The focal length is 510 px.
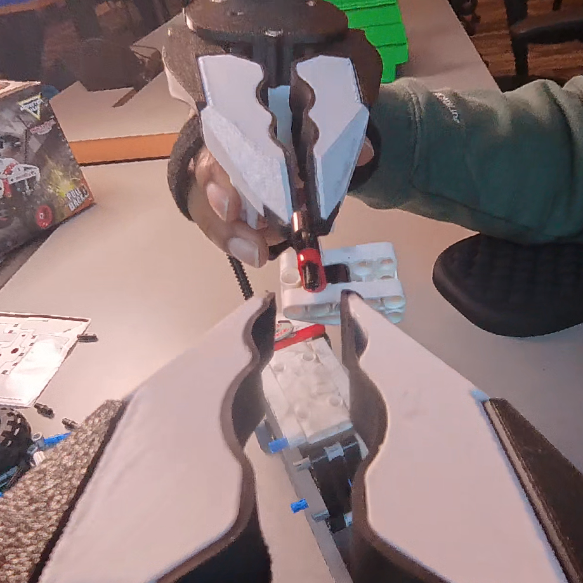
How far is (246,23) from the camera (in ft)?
0.787

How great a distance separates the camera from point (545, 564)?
0.062 metres

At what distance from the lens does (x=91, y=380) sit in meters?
0.402

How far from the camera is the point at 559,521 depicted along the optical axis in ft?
0.222

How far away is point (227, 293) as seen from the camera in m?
0.474

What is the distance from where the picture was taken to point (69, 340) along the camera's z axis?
447mm

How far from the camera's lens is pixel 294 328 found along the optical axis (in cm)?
28.9

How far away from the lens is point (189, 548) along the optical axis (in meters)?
0.066
